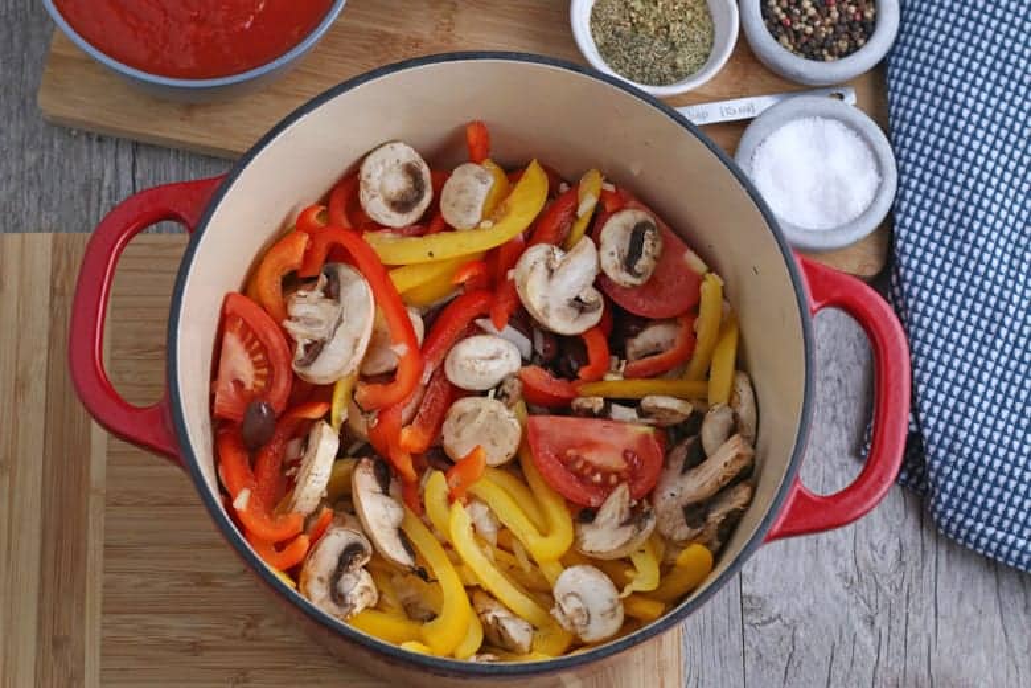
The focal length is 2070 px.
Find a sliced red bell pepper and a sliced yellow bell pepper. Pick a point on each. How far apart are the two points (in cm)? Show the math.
Sliced red bell pepper: pixel (390, 315), depth ≈ 84.5 cm
Sliced yellow bell pepper: pixel (475, 238), depth ≈ 85.8 cm
Offset in the image plane ≈ 4.7 cm
Depth offset = 85.8 - 84.5 = 1.3 cm
Straight-line distance = sqrt(offset in the image plane^2 + depth offset^2) = sqrt(4.7^2 + 1.3^2) = 4.9 cm
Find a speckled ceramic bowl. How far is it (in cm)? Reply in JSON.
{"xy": [863, 132], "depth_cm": 101.0}
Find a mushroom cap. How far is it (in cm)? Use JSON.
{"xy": [331, 324], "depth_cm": 83.7}
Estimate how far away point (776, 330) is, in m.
0.825
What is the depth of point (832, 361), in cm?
104.1
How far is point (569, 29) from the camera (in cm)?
102.1
